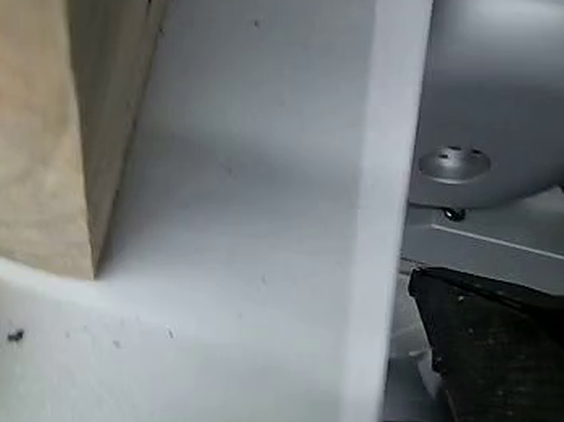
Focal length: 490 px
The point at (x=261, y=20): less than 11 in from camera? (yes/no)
yes
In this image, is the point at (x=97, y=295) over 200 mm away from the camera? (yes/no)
no
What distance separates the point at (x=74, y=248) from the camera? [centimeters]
8.0 cm
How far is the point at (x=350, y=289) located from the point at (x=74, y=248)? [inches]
2.1 in
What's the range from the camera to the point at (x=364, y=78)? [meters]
0.116 m
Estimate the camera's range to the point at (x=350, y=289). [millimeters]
100 mm
